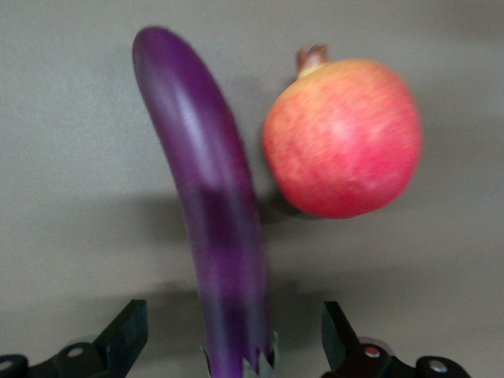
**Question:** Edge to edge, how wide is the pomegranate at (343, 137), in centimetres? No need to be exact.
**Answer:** 8

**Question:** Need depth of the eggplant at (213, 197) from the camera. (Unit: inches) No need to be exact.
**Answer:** 6

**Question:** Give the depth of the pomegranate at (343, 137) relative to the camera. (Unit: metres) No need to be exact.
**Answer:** 0.13

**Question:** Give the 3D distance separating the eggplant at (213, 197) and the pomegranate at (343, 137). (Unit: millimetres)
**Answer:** 67

